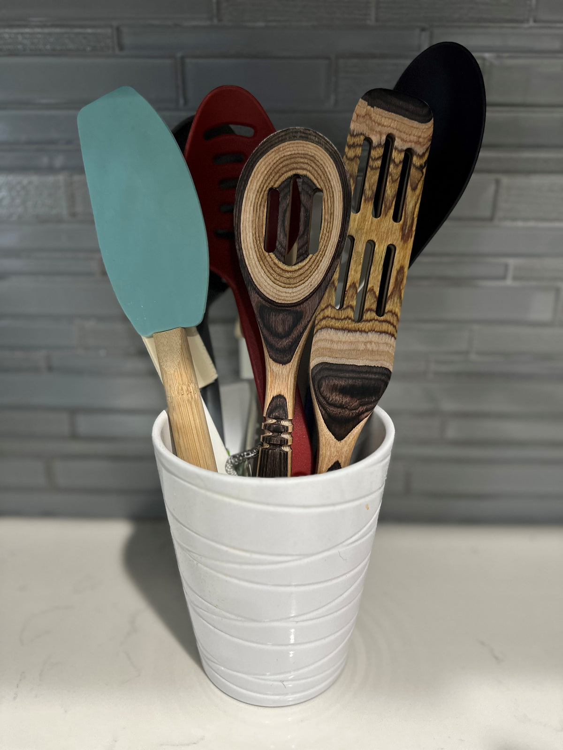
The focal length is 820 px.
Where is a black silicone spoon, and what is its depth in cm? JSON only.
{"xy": [450, 129], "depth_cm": 49.2}
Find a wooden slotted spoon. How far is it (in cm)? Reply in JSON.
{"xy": [367, 268], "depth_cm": 47.6}
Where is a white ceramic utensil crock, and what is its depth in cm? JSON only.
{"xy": [274, 566], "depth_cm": 45.0}
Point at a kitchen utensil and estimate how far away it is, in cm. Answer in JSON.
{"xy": [217, 209], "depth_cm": 51.7}
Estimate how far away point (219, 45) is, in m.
0.575
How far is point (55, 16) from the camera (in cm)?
57.6
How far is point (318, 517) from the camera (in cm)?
44.3
